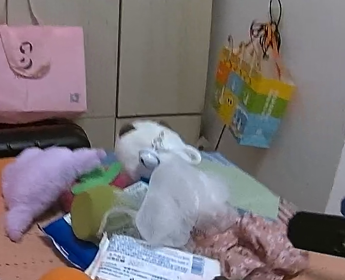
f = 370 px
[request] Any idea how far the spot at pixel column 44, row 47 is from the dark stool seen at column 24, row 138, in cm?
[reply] Around 25.9 cm.
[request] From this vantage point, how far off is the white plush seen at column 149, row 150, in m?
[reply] Roughly 0.337 m from the viewpoint.
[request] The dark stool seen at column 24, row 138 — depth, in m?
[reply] Around 0.881 m.
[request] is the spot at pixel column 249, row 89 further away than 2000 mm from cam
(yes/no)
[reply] no
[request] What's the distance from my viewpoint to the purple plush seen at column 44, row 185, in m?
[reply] The camera is 0.286 m from the purple plush seen at column 44, row 185.
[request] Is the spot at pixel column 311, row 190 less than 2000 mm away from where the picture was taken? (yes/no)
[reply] yes
